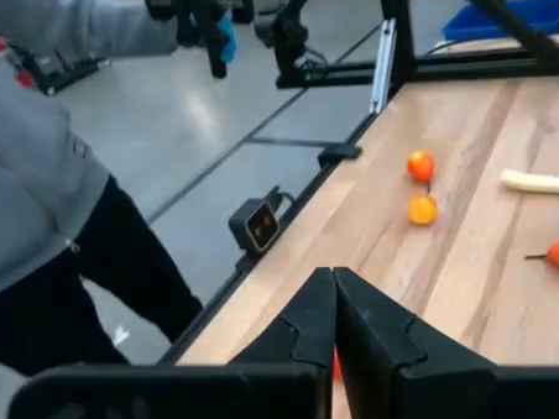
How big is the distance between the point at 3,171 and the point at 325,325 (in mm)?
574

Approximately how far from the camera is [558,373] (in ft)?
0.110

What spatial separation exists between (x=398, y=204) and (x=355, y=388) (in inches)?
15.13

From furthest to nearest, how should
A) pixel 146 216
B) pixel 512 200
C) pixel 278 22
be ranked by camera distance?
pixel 146 216 → pixel 278 22 → pixel 512 200

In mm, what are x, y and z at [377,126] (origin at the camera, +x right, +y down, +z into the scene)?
(148, -124, 598)

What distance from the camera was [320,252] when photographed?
0.422 meters

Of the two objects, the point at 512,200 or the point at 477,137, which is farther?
the point at 477,137

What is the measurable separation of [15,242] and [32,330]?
0.165m

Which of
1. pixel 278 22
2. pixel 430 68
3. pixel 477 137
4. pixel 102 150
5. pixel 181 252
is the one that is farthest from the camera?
pixel 102 150

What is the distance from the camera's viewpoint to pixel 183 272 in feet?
5.963

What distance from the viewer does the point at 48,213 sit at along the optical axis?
23.24 inches

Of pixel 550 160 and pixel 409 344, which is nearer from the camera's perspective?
pixel 409 344

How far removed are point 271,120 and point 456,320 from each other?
8.720ft

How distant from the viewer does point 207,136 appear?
117.62 inches

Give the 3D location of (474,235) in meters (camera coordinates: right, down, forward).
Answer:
(0.186, 0.025, 0.375)

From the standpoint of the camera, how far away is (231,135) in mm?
2873

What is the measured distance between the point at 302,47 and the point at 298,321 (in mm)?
805

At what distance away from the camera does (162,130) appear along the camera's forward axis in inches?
133.58

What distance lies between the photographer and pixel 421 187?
0.456m

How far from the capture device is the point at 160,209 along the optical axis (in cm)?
233.0

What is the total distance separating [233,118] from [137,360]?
2.108m

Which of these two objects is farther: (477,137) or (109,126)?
(109,126)

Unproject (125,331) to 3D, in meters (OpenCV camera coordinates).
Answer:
(-0.601, 0.479, 1.567)
